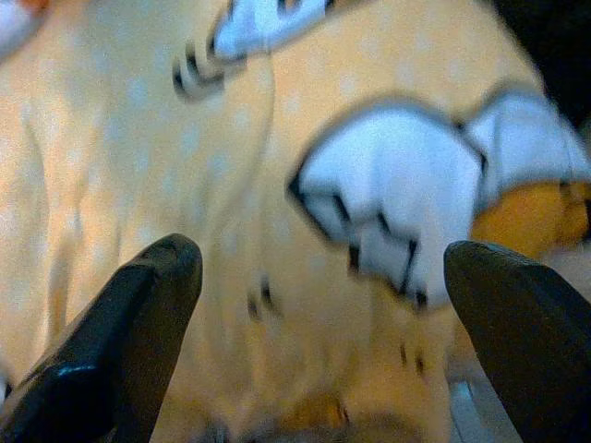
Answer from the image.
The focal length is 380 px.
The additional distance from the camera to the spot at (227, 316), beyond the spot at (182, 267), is twelve centimetres.
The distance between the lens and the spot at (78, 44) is twenty-three centimetres.
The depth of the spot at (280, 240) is nineteen centimetres.
